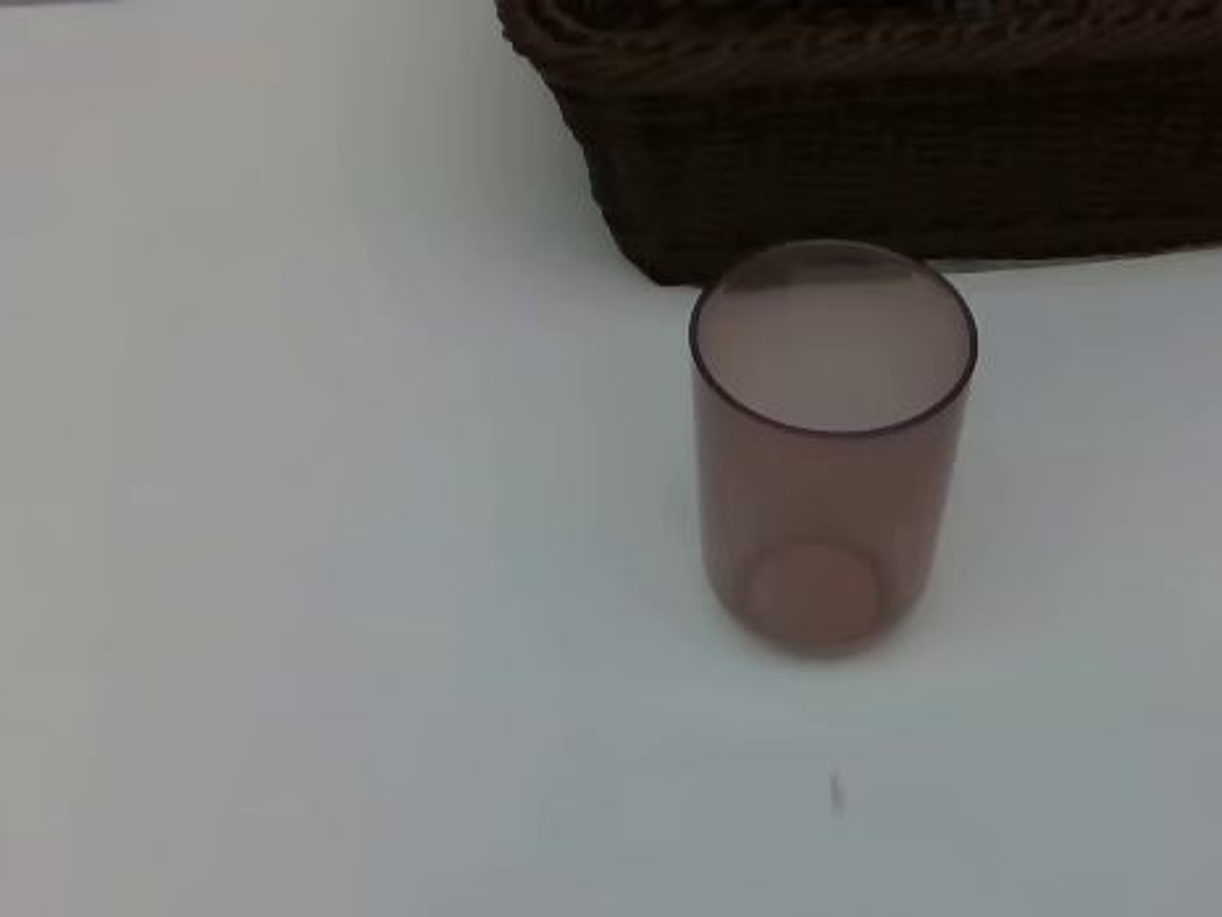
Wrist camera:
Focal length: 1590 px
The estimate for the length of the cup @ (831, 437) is 4.2 inches.
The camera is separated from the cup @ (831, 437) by 13.8 inches.
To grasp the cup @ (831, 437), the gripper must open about 2.4 inches.
